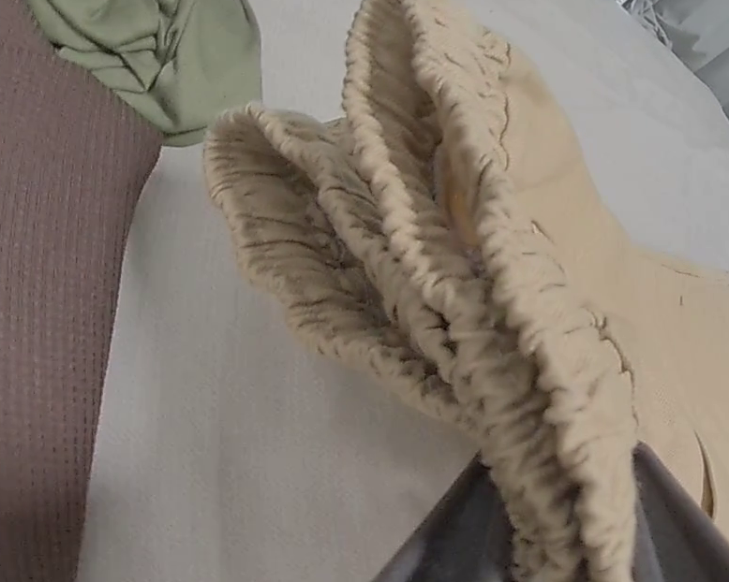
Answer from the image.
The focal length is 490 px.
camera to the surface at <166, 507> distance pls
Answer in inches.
5.4 in, roughly.
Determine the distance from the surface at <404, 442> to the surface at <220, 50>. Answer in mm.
roughly 164 mm
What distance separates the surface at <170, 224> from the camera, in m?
The camera is 0.175 m from the surface at <170, 224>.
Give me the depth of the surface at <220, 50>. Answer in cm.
About 18.5 cm.
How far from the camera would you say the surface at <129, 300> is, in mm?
Maybe 159 mm.
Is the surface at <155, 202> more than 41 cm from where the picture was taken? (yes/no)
No
